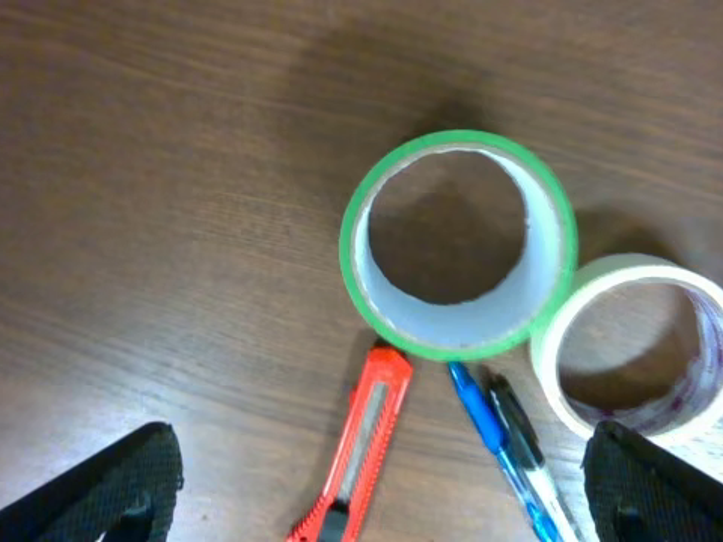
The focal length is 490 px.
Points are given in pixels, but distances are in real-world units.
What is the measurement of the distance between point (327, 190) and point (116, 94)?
10.9cm

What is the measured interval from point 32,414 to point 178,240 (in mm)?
142

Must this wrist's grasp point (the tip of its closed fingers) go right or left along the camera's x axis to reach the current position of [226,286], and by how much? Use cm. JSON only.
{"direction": "left", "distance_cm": 7.2}

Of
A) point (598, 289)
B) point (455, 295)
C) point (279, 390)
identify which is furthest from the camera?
point (279, 390)

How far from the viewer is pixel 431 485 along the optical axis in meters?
0.268

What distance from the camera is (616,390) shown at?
24.2 centimetres

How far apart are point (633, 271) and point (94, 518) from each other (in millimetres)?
207

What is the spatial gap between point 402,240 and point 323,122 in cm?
6.6

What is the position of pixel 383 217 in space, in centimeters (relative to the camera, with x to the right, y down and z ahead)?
(1.1, -2.6, 23.5)

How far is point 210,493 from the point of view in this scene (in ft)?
0.938

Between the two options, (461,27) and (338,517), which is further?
(338,517)

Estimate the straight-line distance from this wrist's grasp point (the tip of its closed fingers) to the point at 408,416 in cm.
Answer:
17.1

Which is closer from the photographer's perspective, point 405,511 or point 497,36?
point 497,36

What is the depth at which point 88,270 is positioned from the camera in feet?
0.854

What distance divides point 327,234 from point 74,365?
161 millimetres

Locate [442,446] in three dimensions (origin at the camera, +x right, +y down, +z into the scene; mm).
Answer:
(44, 95, 262)

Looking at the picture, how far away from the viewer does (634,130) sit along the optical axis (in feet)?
0.696

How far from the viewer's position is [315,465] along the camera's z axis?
0.274m

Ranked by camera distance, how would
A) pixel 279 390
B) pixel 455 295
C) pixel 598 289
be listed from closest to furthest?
pixel 598 289, pixel 455 295, pixel 279 390

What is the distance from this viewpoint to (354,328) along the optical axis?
0.251 m

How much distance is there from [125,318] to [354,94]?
166 millimetres

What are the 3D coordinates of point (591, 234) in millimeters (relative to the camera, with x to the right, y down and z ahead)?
(109, -17, 225)

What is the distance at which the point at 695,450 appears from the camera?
24.6 cm

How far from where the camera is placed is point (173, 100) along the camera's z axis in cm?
23.3

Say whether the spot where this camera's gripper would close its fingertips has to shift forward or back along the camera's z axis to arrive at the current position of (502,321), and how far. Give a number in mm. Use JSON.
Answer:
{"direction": "forward", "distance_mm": 110}

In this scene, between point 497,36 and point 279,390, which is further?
point 279,390

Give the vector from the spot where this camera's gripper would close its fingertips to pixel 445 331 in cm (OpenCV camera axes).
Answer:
(3.2, -0.7, 11.6)
